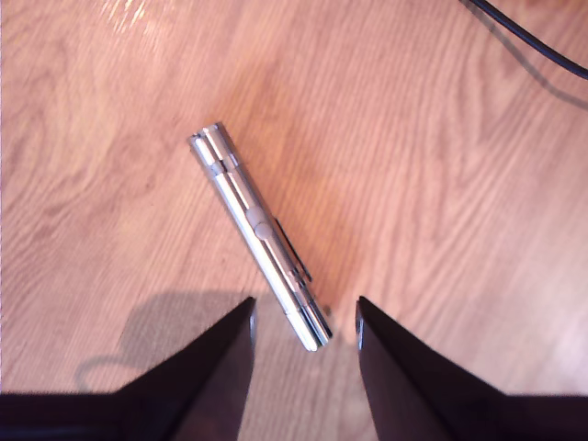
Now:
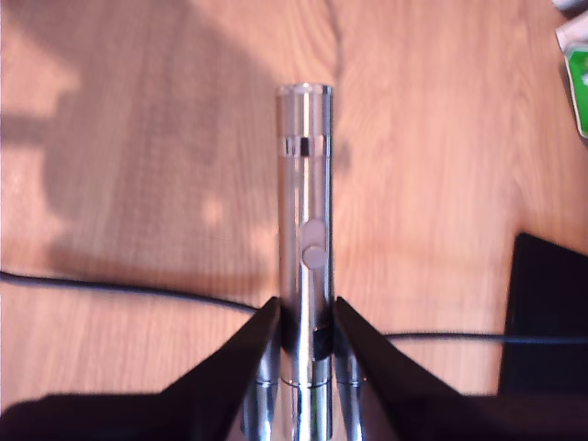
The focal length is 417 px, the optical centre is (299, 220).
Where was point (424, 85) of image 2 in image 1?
out of view
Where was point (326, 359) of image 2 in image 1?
moved
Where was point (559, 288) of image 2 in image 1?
out of view
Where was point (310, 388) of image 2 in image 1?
moved
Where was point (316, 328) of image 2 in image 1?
moved
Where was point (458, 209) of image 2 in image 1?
out of view
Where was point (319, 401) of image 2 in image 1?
moved
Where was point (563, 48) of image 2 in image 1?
out of view
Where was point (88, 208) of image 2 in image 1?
out of view
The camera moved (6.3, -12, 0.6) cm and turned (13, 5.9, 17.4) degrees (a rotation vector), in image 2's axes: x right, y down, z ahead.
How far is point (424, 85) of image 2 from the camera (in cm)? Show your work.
Same point in image 1: out of view, so can't triangulate
Depth by eye: about 28.8 cm
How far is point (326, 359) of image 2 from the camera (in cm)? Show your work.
Same point in image 1: it moved, so can't triangulate
Depth by eye: about 12.0 cm
